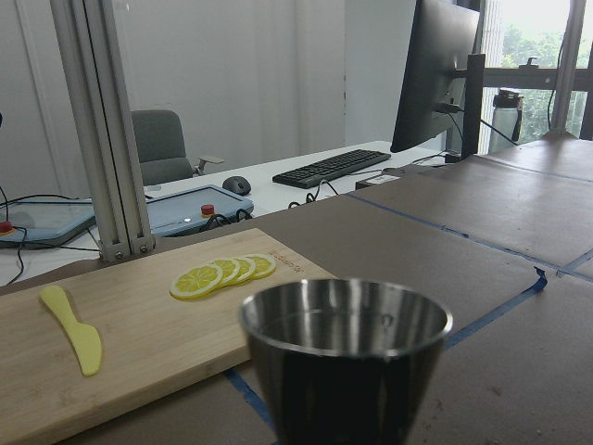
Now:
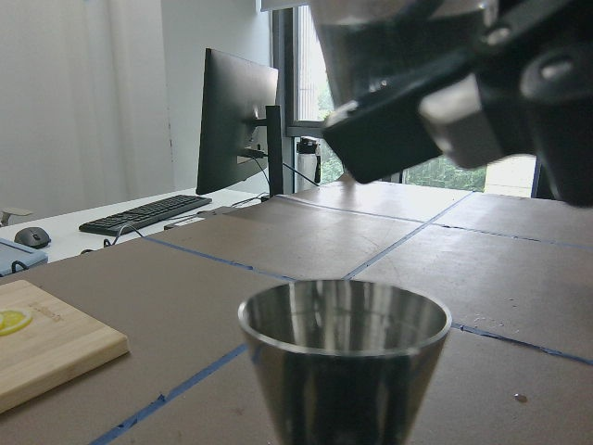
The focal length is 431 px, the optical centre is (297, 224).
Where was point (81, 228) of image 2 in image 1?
[274, 179]
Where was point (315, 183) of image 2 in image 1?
[513, 141]
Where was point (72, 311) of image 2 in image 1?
[309, 264]
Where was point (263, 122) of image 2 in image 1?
[463, 74]
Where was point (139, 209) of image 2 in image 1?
[323, 163]
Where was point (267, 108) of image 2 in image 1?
[469, 57]
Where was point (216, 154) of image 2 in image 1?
[413, 110]
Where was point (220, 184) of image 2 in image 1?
[414, 141]
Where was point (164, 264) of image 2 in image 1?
[374, 224]
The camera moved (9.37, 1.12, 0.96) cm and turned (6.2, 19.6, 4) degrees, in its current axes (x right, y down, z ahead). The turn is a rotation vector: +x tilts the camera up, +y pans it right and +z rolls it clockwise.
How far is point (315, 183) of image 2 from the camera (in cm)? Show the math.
Same point in image 1: (513, 141)
Lens distortion: small
Without the rotation = (513, 141) rotated by (-6.2, -19.6, -4) degrees = (344, 186)
Disparity in x = 344 - 315 = 29 px
Pixels from centre = 344 - 297 = 47 px
Depth = (focal length * move right - pixels from centre * move ahead) / disparity = (431 * 9.37 - 47 * 0.96) / 29 = (4038.47 - 45.12) / 29 = 3993.35 / 29 = 137.7 cm
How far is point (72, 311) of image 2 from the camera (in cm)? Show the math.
Same point in image 1: (309, 264)
Lens distortion: small
Without the rotation = (309, 264) rotated by (-6.2, -19.6, -4) degrees = (161, 320)
Disparity in x = 161 - 72 = 89 px
Pixels from centre = 161 - 297 = -136 px
Depth = (focal length * move right - pixels from centre * move ahead) / disparity = (431 * 9.37 - (-136) * 0.96) / 89 = (4038.47 - (-130.56)) / 89 = 4169.03 / 89 = 46.8 cm
